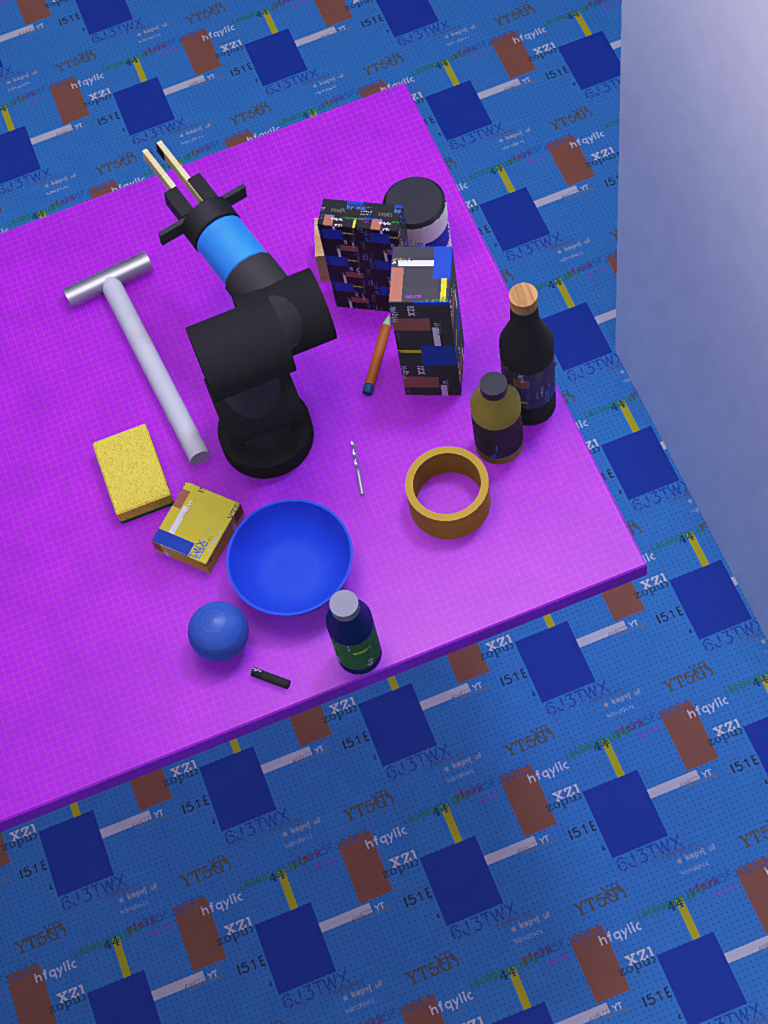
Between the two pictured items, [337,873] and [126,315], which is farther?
[337,873]

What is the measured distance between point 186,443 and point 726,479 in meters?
1.00

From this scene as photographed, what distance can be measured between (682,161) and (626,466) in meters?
0.78

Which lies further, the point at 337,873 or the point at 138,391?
the point at 337,873

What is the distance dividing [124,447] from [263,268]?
0.29 meters

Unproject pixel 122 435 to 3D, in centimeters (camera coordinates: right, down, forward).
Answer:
(-30.4, -8.9, 212.4)

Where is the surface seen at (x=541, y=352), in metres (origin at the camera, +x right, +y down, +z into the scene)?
(0.170, -0.172, 1.976)

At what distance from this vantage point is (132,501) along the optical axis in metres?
2.08

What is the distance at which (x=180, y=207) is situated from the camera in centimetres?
203.5

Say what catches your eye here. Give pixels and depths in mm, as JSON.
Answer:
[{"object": "box", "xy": [361, 250], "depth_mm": 2082}, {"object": "bottle", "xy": [496, 419], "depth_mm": 1999}]

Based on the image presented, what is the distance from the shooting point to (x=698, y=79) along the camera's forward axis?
2.21m

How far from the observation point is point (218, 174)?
2309 mm

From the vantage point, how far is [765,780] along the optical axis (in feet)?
9.22

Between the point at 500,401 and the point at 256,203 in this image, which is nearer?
the point at 500,401

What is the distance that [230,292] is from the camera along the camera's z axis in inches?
78.77

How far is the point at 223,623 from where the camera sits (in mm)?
1966

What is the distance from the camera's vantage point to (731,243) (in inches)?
91.43

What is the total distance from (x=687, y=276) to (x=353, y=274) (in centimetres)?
63.9
